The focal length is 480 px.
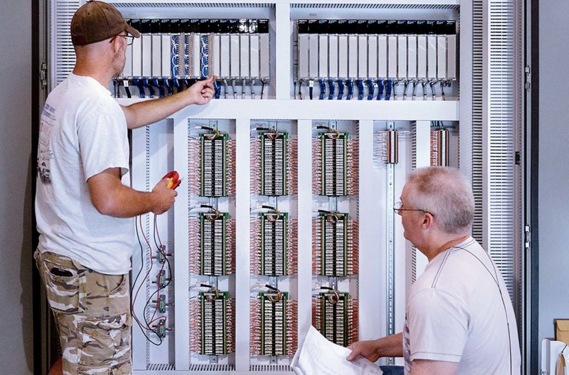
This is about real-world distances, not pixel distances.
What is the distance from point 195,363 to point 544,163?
1.88 m

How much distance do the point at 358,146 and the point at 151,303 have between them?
1.29 metres

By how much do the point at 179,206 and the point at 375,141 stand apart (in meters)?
1.03

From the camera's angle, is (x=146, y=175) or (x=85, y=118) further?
(x=146, y=175)

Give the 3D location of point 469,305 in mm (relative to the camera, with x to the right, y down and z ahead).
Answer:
(491, 315, 1271)

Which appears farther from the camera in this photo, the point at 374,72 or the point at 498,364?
the point at 374,72

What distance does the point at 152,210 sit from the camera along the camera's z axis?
1.60 m

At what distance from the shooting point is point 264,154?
7.63ft

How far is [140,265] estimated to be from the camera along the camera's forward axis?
2320 mm

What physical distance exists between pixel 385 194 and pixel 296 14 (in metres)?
1.01

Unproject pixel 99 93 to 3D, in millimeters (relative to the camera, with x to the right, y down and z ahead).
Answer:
(-603, -307, 1555)

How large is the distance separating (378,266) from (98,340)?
1282 mm

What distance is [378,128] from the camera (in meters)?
2.43

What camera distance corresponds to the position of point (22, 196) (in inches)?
81.7

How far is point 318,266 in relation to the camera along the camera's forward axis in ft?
7.72

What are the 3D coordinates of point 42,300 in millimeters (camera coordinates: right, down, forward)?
(-1071, 502, 2113)

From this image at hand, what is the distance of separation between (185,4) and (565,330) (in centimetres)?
226

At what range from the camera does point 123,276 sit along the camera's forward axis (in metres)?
1.64

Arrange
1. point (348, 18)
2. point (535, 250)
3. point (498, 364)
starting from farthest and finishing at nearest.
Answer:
1. point (348, 18)
2. point (535, 250)
3. point (498, 364)

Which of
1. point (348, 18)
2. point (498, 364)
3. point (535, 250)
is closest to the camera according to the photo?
point (498, 364)

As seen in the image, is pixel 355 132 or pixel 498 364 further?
pixel 355 132

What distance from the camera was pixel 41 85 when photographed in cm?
209

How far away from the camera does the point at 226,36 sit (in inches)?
88.8
